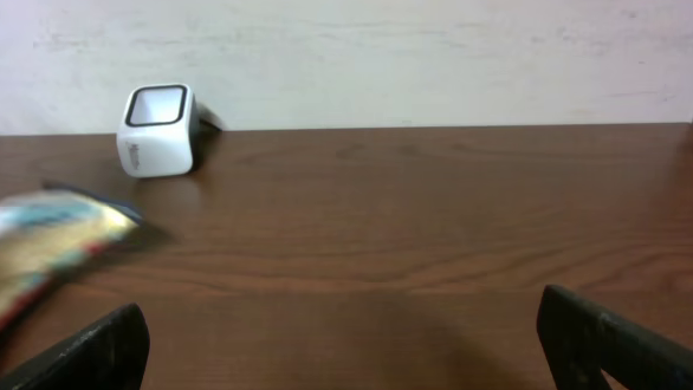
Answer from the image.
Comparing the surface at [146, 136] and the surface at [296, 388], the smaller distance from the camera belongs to the surface at [296, 388].
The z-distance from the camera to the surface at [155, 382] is 0.25 metres.
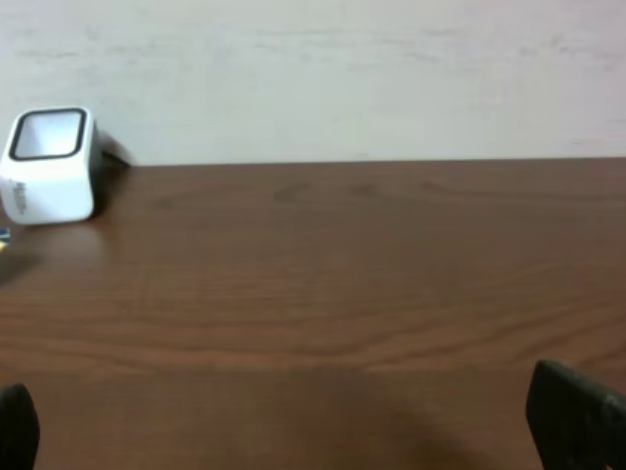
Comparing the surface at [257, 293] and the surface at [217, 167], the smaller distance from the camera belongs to the surface at [257, 293].
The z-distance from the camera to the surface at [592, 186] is 0.57 metres.
